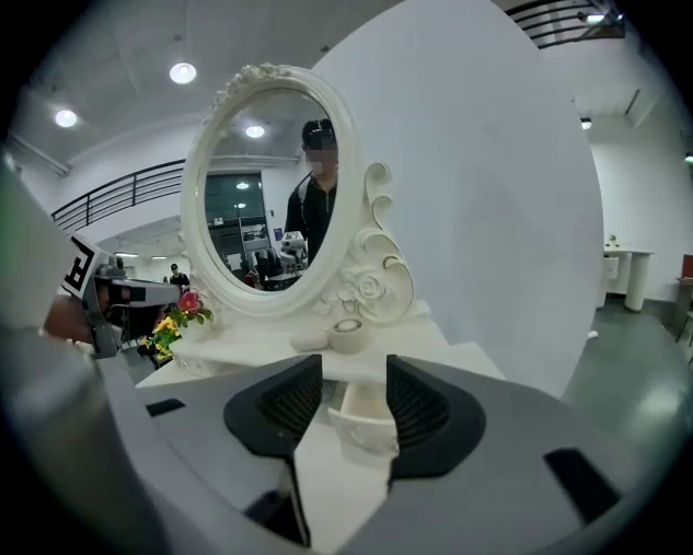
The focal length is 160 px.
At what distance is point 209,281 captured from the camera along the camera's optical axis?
0.382 m

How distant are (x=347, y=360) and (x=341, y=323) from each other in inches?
2.72

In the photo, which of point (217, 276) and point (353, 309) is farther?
point (217, 276)

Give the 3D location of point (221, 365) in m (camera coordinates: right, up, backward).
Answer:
(-0.292, -0.205, -0.308)

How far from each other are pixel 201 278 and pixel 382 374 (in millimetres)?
515

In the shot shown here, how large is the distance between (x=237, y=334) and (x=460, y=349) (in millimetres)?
564

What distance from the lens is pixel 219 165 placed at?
282.2cm

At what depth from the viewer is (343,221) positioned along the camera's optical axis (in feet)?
0.962

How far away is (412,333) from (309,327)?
8.48 inches

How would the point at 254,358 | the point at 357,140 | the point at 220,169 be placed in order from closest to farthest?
1. the point at 357,140
2. the point at 254,358
3. the point at 220,169

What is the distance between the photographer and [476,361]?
0.888ft

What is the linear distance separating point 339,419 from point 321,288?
22.5 cm

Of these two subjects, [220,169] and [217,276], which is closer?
[217,276]

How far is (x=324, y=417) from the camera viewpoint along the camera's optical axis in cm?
24.1

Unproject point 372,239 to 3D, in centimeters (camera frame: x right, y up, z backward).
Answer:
(4.7, 6.9, -29.0)

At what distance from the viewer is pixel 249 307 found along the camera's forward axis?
0.369 m

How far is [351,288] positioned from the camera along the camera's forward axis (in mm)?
321

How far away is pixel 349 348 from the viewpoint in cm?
26.1

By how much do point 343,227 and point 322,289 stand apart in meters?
0.128

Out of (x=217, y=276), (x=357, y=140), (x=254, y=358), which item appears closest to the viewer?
(x=357, y=140)

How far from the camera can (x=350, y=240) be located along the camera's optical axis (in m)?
0.295

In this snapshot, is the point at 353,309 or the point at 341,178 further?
the point at 353,309

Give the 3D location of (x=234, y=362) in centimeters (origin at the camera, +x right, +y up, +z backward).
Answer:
(-23.2, -17.7, -28.4)
